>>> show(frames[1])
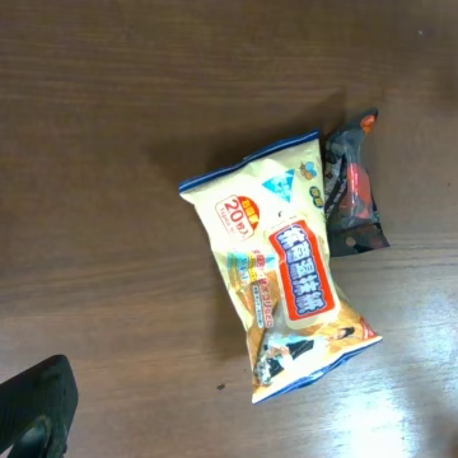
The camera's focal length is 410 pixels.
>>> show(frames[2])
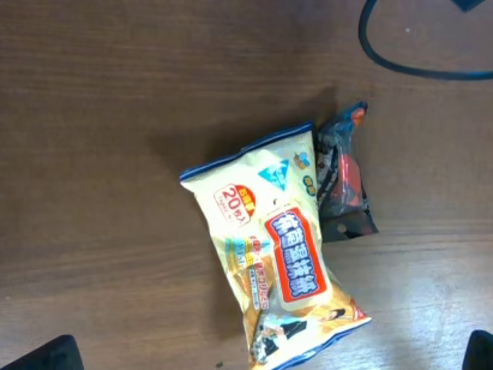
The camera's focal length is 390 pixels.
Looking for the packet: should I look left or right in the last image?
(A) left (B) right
B

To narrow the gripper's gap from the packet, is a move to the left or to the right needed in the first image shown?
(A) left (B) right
B

